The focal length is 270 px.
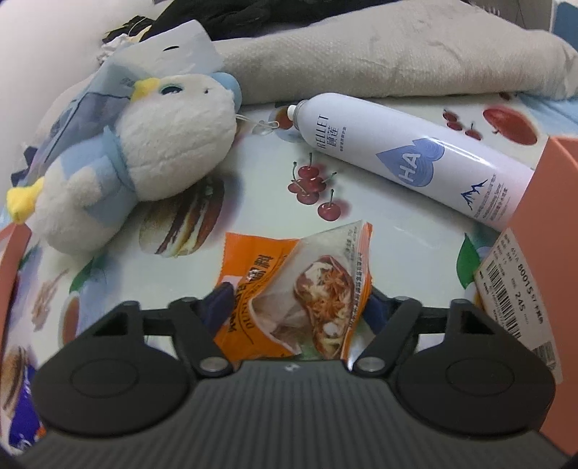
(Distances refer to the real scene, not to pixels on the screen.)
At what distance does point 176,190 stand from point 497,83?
0.43 metres

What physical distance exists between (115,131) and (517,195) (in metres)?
0.33

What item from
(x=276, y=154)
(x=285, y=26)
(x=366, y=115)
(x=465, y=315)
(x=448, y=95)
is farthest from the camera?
(x=285, y=26)

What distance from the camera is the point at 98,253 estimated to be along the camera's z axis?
0.21m

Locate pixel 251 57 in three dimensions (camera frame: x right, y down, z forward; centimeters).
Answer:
(-5.0, -20.0, 27.6)

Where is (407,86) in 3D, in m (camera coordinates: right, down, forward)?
(0.140, -0.168, 0.276)

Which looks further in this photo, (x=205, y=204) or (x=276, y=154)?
(x=276, y=154)

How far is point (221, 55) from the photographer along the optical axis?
28.2 centimetres

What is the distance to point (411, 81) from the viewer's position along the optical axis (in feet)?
0.89

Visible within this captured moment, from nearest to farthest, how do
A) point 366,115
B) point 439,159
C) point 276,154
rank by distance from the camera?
1. point 439,159
2. point 366,115
3. point 276,154

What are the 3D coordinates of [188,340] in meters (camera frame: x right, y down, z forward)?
(-0.029, 0.033, 0.066)

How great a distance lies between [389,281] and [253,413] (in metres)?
0.15

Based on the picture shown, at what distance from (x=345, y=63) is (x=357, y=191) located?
16.9 cm

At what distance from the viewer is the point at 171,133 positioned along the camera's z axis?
0.18 metres

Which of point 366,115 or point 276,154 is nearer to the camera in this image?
point 366,115

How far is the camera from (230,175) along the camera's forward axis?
0.829ft

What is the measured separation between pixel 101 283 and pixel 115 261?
0.03m

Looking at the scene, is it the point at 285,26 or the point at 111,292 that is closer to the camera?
the point at 111,292

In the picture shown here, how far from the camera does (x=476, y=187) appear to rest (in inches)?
6.38

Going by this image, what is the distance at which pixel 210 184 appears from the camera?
0.25 m

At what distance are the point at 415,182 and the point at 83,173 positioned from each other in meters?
0.26

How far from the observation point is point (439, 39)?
277 mm

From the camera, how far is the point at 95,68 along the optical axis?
103.3 centimetres
